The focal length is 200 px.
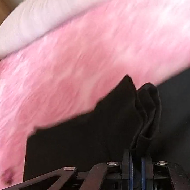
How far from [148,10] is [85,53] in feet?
0.647

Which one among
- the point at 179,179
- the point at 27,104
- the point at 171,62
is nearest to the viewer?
the point at 179,179

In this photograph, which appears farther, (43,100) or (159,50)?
(43,100)

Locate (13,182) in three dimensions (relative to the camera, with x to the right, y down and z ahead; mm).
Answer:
(-163, 159, 328)

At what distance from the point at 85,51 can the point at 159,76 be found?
241 mm

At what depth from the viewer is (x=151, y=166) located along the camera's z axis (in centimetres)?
10.0

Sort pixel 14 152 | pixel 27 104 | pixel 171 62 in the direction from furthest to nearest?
pixel 27 104, pixel 14 152, pixel 171 62

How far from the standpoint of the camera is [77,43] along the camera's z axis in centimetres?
54.8

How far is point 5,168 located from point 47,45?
47.2 cm

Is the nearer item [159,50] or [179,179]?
[179,179]

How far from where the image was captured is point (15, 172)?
13.44 inches

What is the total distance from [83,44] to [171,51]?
270mm

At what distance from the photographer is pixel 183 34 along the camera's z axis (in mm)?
332

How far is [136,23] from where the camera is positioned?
44.6cm

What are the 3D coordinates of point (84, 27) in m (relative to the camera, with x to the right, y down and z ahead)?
(-0.042, -0.218, 0.615)

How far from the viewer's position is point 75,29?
0.642 m

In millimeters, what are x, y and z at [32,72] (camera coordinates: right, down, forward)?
(-204, -71, 613)

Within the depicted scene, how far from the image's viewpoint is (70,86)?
0.417 metres

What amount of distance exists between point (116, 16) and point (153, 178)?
1.713 feet

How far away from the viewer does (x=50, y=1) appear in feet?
2.548

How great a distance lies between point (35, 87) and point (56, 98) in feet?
0.466

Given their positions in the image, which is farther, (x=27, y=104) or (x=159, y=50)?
(x=27, y=104)

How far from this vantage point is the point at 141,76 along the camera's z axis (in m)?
0.315
